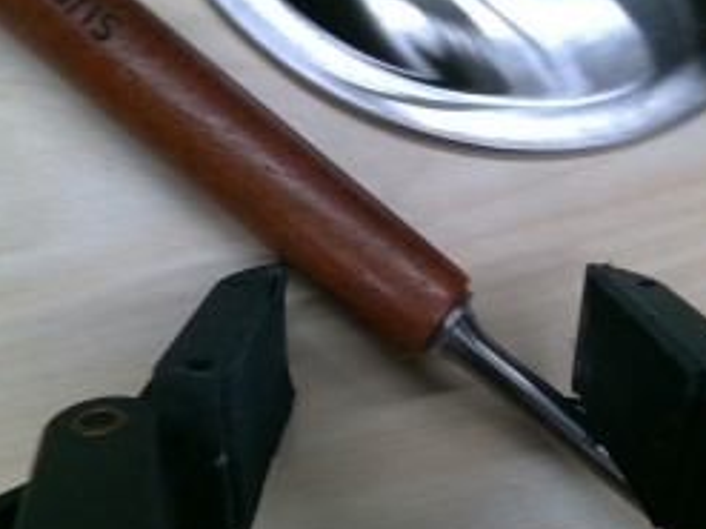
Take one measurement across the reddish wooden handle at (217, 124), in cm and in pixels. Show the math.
Actual size ≈ 1.7 cm
Endpoints: (180, 170), (244, 93)
Apparent size = sqrt((244 - 180)^2 + (170 - 93)^2) = 100 px
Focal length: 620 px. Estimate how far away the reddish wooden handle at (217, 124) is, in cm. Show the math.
Depth = focal length * actual size / apparent size = 620 * 1.7 / 100 = 10.5 cm
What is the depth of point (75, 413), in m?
0.069
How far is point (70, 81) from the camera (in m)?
0.107
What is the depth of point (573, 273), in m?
0.119
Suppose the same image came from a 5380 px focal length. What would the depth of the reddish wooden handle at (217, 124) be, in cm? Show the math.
Depth = focal length * actual size / apparent size = 5380 * 1.7 / 100 = 91.5 cm
